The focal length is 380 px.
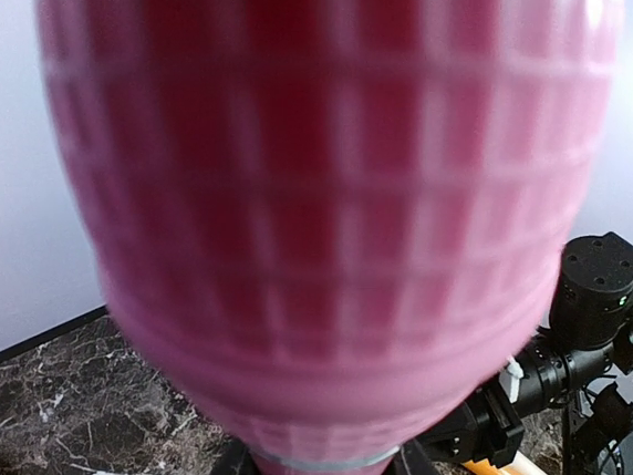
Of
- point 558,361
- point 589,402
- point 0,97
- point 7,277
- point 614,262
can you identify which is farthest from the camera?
point 589,402

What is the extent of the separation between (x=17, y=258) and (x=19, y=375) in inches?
5.46

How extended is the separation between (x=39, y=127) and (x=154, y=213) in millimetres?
400

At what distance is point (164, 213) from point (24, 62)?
1.263 feet

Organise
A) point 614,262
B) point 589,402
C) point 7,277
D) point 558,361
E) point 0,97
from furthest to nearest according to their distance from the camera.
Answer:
point 589,402 > point 7,277 > point 0,97 > point 558,361 > point 614,262

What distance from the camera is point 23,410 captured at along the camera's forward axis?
11.71 inches

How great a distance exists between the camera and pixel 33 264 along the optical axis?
0.371m

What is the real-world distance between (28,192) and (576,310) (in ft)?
1.667

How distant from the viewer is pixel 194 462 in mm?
337

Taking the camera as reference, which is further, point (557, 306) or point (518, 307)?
point (557, 306)

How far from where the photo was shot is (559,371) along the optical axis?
21.9cm

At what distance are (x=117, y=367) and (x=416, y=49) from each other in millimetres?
488

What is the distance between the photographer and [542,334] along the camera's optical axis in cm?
24.4

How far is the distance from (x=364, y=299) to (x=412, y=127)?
1.9 centimetres

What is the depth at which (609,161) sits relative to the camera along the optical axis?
551 millimetres

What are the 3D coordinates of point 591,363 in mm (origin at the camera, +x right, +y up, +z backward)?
(203, -92, -218)

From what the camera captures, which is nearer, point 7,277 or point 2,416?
point 2,416

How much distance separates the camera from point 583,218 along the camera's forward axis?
601 mm

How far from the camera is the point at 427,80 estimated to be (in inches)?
1.28

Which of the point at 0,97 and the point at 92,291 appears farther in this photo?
the point at 92,291

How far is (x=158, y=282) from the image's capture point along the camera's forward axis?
4.5 centimetres

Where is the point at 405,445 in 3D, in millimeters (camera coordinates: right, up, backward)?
(21, -48, -77)

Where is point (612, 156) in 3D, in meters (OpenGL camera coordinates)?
(0.548, 0.151, -0.545)
